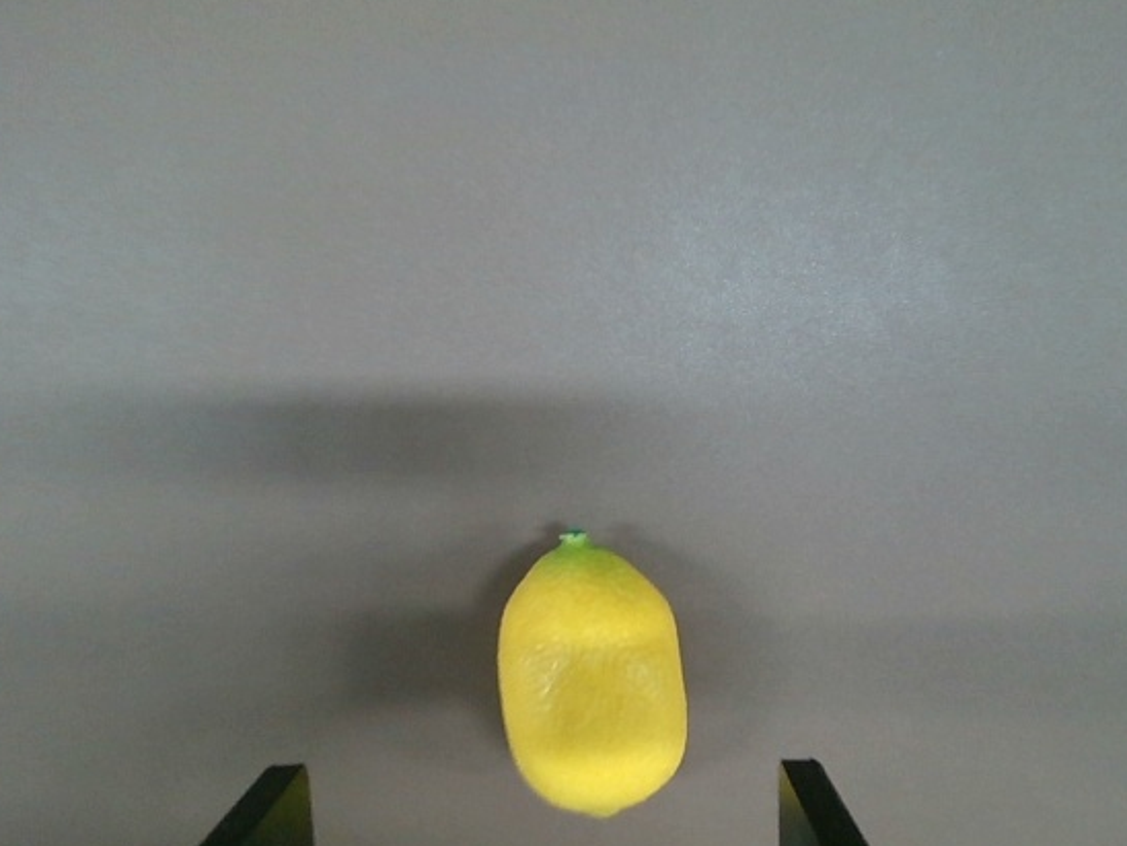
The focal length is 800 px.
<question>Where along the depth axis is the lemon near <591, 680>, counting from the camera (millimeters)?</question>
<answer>236</answer>
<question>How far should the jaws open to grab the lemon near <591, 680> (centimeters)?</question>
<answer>5.8</answer>
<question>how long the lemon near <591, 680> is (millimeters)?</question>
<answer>93</answer>
